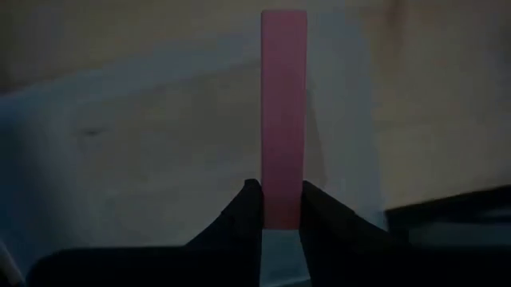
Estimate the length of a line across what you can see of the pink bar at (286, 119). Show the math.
Actual span ≈ 1.5 cm
Opposite edges: (262, 119), (304, 119)
Span in pixels = 304 − 262 = 42 px
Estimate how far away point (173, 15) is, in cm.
16.8
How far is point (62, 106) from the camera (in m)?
0.179
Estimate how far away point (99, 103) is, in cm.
18.0
